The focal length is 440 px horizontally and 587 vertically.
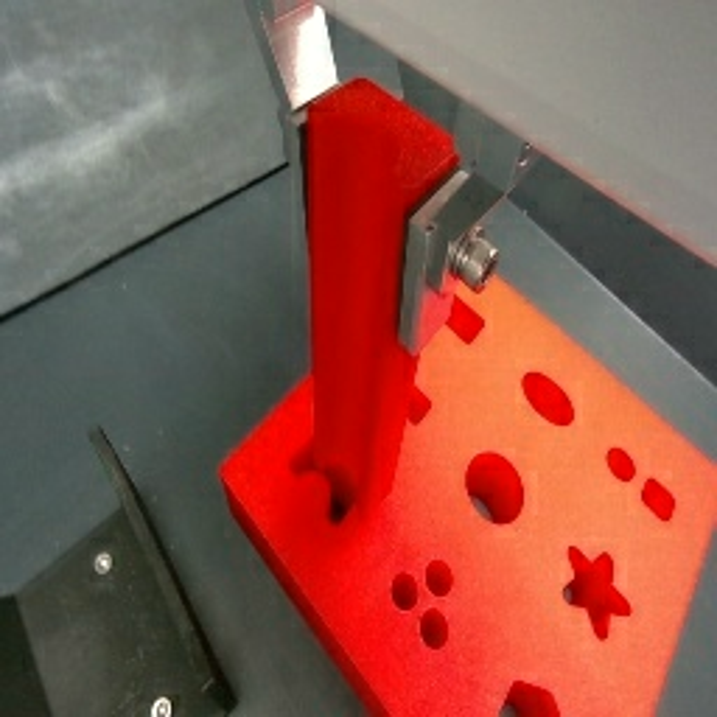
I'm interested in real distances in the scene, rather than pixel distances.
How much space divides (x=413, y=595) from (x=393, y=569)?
1.5cm

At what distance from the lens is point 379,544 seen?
0.244m

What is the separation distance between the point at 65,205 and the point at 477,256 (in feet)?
1.236

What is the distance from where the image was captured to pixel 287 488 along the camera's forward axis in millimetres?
254

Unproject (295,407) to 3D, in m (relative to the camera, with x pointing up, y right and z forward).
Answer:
(-0.023, -0.035, 0.279)

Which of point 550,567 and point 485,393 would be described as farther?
point 485,393

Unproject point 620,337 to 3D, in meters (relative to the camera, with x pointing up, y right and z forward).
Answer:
(0.014, 0.245, 0.393)

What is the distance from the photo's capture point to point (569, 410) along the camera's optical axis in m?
0.298

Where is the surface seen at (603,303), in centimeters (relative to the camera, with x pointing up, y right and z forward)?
(3.9, 23.9, 41.0)

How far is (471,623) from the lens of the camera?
0.229 meters

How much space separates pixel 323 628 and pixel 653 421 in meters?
0.243

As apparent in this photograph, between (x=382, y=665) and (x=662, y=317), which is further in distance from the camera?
(x=662, y=317)

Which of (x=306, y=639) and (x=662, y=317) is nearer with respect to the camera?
(x=306, y=639)

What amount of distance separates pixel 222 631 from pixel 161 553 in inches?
2.26

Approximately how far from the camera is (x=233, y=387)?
33.9 centimetres

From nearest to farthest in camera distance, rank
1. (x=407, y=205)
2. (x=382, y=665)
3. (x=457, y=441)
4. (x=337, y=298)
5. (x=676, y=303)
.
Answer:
1. (x=407, y=205)
2. (x=337, y=298)
3. (x=382, y=665)
4. (x=457, y=441)
5. (x=676, y=303)

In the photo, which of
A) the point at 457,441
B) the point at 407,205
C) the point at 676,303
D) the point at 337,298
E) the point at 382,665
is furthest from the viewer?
the point at 676,303

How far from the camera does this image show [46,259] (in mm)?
355

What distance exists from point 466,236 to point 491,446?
19.1cm

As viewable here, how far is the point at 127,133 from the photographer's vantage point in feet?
1.254

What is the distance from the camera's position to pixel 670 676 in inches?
10.66

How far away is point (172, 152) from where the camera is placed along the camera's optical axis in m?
0.400

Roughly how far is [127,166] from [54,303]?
10.8cm
